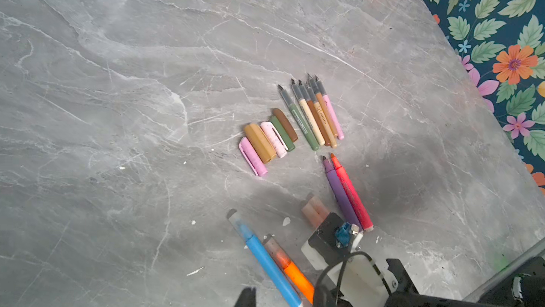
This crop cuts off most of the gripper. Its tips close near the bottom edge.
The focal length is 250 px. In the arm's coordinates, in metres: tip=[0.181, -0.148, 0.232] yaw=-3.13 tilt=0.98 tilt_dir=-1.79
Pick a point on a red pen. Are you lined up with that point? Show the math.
Red pen: at (354, 195)
Spot straight below the gripper: (217, 300)
Gap right in the image ≈ 0.187 m
Gap up in the image ≈ 0.130 m
Image right, in the arm's axes = (cos(yaw), sin(yaw)) = (cos(-3.13), sin(-3.13)) = (-1.000, -0.012)
Image up, in the arm's axes = (-sin(yaw), cos(yaw)) = (0.012, -1.000)
Move = gap right * image right + gap up * image up = 0.187 * (-1.000, -0.012) + 0.130 * (0.012, -1.000) = (-0.185, -0.132) m
New position = tip + move = (0.181, -0.148) + (-0.185, -0.132) = (-0.004, -0.280) m
Length of the move = sqrt((-0.185)^2 + (-0.132)^2) = 0.227 m
Lined up (within 0.02 m)? 0.227 >= 0.02, so no
